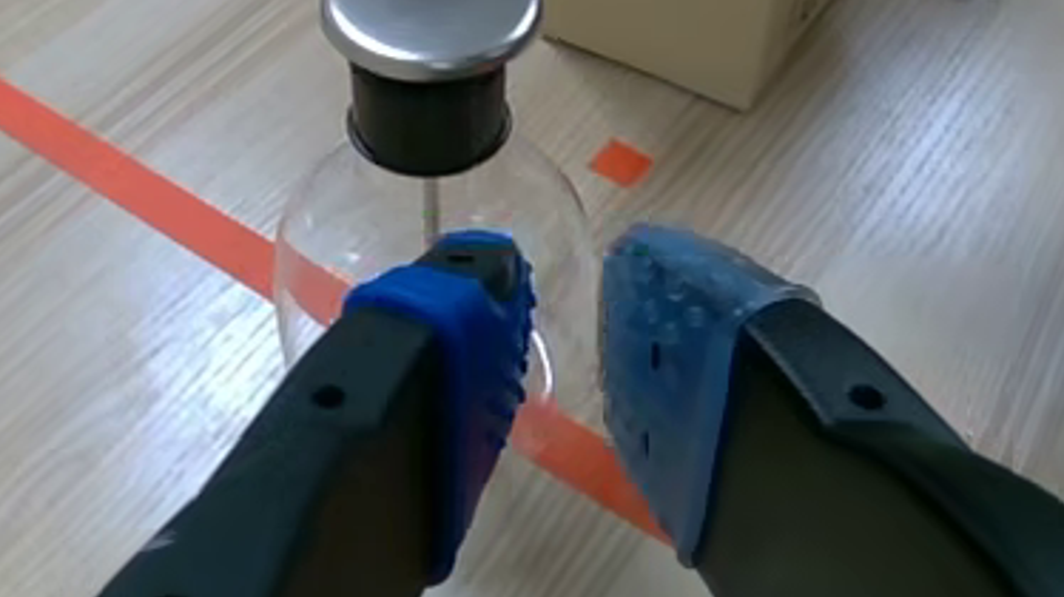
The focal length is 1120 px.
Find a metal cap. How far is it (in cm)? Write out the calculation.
Position in the image: (425, 9)
Edges: (322, 8), (539, 8)
Span in pixels = 539 − 322 = 217 px
Actual span ≈ 4.8 cm
Depth = focal length × actual span / span in pixels = 1120 × 4.8 / 217 = 24.8 cm
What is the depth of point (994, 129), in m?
0.43
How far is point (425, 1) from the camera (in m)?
0.25
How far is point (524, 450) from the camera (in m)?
0.35
